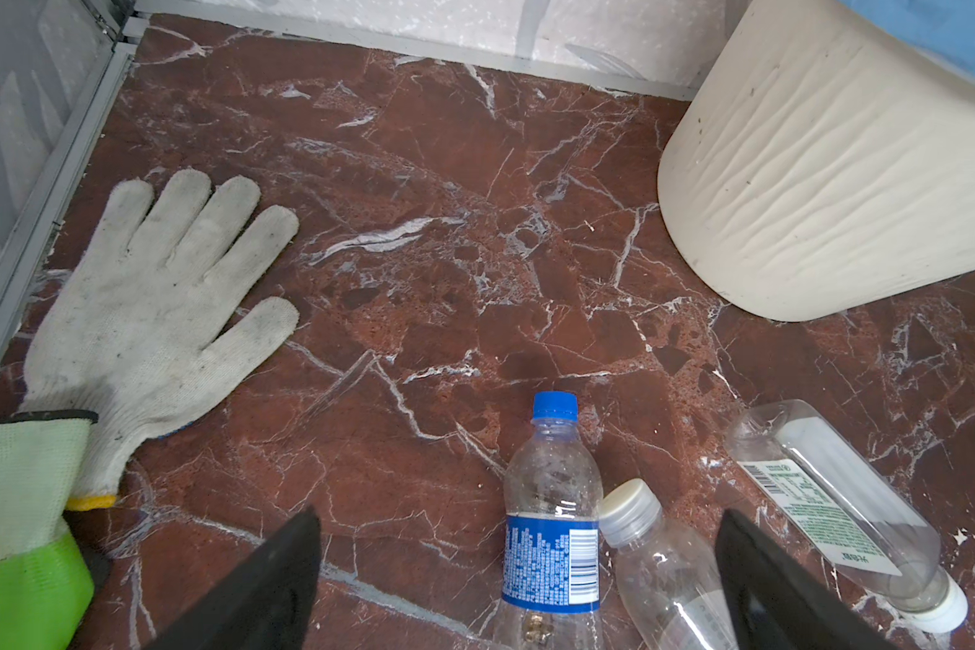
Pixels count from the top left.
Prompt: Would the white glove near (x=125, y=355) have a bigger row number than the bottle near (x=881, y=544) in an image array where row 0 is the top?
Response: no

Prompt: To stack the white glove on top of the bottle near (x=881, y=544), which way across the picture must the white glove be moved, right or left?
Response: right

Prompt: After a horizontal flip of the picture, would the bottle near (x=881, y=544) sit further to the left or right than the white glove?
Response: left

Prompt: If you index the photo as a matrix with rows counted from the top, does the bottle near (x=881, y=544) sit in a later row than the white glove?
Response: yes

